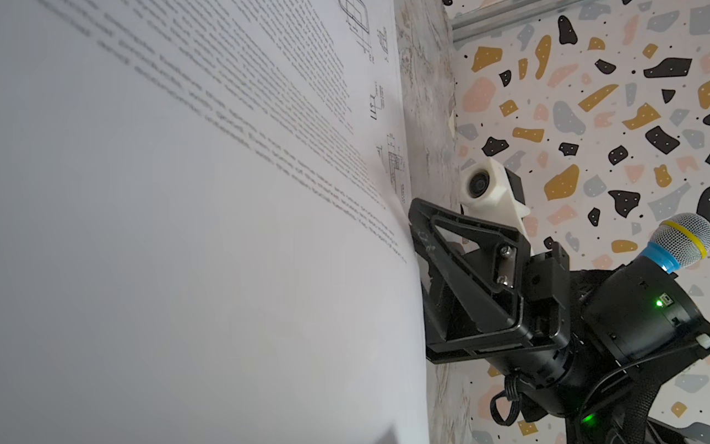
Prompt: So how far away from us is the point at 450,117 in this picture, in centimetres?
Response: 54.6

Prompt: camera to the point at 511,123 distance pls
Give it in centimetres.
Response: 61.5

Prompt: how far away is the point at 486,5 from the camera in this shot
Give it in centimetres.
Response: 62.6

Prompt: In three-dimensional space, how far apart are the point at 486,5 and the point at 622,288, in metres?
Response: 0.545

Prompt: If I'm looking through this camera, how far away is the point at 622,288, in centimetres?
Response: 22.8

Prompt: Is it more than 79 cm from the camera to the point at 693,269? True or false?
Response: false

